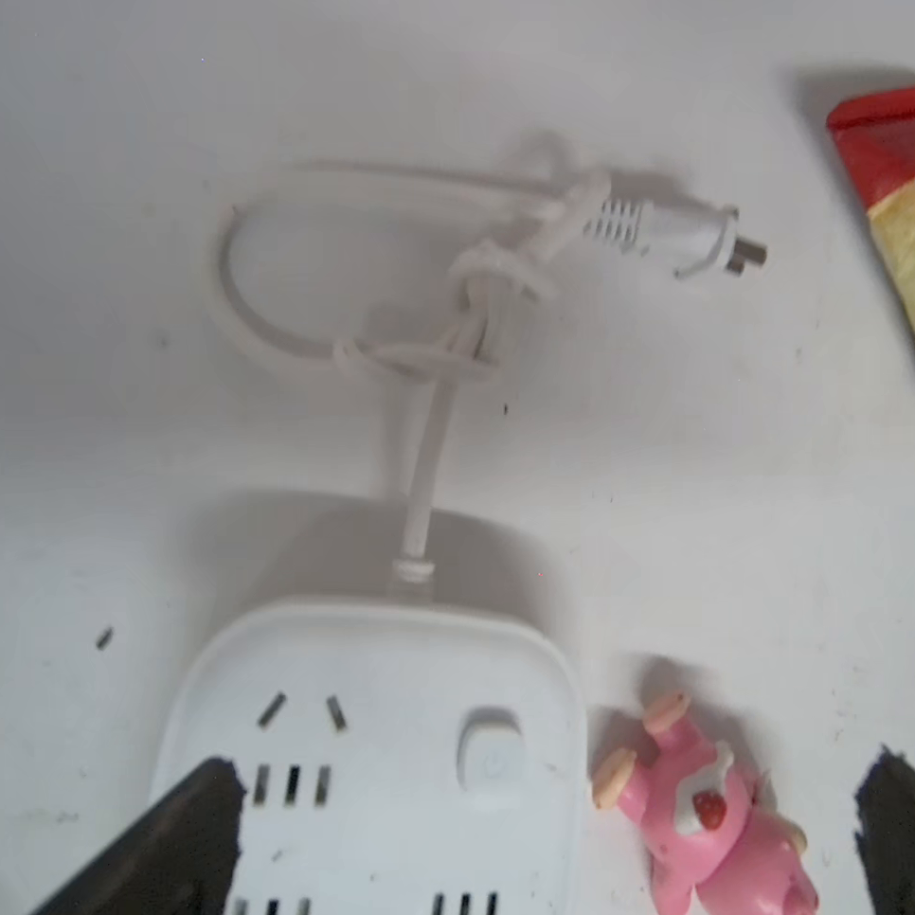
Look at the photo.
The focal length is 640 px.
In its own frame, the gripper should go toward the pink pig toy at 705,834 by 4 centimetres right and 8 centimetres down.
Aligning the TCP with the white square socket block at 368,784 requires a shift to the left.
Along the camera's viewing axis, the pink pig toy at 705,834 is 17 centimetres out.
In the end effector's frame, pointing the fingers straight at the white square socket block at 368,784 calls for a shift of 4 centimetres left and 5 centimetres down.
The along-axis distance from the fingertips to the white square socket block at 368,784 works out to 4 centimetres.
